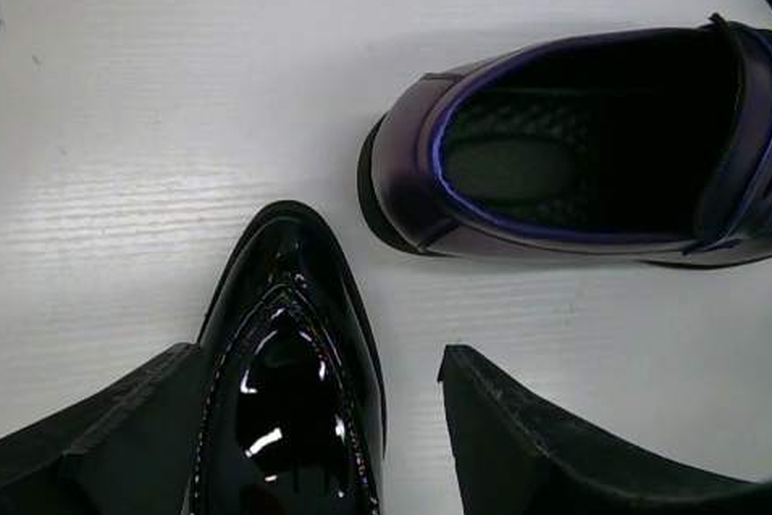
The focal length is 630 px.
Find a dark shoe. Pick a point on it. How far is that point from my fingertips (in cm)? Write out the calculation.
Where the fingertips would meet: at (322, 355), depth: about 14.9 cm
Dark shoe: at (671, 147), depth: about 24.6 cm
Forward = object depth - fingertip depth = 24.6 - 14.9 = 9.7 cm
Right of the fingertips: about 13.3 cm
Down from the fingertips: about -7.1 cm
Straight-line distance = sqrt(forward^2 + right^2 + down^2) = sqrt(9.7^2 + 13.3^2 + (-7.1)^2) = 17.9 cm
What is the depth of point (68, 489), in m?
0.08
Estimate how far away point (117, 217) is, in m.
0.30
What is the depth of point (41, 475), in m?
0.07
